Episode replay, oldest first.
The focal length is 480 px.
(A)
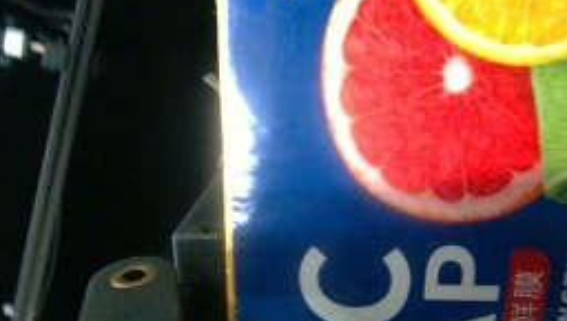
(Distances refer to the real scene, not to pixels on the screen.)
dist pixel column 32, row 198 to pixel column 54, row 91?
20.5cm
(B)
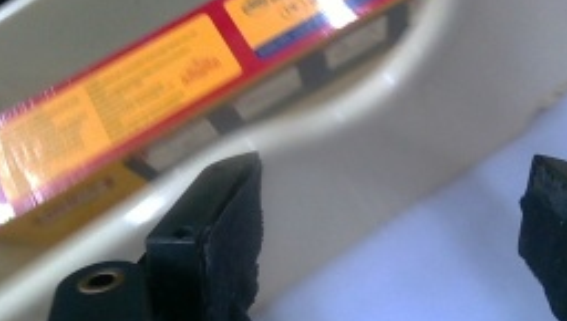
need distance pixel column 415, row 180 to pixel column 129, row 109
15.1cm
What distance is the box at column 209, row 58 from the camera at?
24.5cm
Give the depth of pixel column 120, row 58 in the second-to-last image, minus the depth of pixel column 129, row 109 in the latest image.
69.9cm
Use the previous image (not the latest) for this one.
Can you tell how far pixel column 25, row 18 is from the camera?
89.1cm
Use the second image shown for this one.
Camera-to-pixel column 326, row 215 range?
24.0cm
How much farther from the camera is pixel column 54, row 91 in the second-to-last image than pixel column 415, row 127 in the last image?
71.6cm
